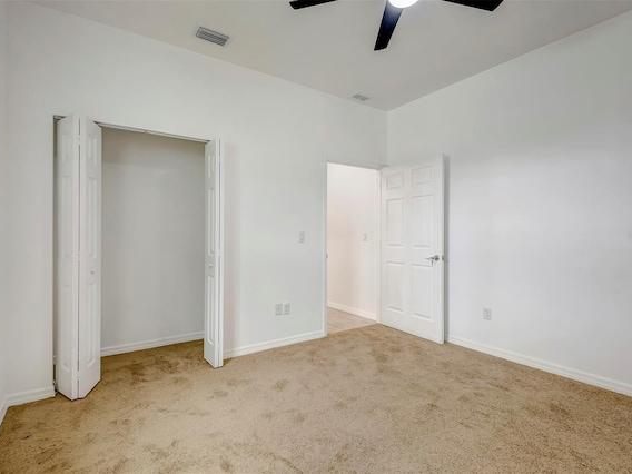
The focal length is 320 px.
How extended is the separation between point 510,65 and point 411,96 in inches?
41.6

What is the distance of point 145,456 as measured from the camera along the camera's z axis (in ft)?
5.55

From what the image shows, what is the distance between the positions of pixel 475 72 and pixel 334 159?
171 centimetres

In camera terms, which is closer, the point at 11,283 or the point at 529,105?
the point at 11,283

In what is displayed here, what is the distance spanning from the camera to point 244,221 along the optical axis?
10.5ft

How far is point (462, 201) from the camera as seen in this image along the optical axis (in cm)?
354

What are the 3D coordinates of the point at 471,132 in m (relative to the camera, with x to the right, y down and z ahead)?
(1.66, -1.12, 3.45)

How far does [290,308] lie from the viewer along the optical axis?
11.5ft

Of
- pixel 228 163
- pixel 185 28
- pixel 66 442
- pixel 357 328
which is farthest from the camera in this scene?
pixel 357 328

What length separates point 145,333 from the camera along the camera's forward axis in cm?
335

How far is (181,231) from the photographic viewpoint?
11.7ft

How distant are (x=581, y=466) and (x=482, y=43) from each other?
123 inches

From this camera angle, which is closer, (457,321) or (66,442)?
(66,442)

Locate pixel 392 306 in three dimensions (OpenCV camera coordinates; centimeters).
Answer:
(98, 90, 413)

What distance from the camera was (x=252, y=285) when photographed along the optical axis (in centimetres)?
325

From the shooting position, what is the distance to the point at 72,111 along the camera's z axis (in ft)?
7.93

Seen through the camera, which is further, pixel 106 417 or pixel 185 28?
pixel 185 28

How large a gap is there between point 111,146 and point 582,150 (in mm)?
4295

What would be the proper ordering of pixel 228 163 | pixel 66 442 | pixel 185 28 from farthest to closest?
pixel 228 163 > pixel 185 28 > pixel 66 442

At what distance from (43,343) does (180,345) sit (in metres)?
1.31

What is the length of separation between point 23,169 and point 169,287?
1706mm

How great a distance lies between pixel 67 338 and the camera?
7.48ft

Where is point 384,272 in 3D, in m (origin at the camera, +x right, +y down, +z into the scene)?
(0.90, 0.46, 4.23)
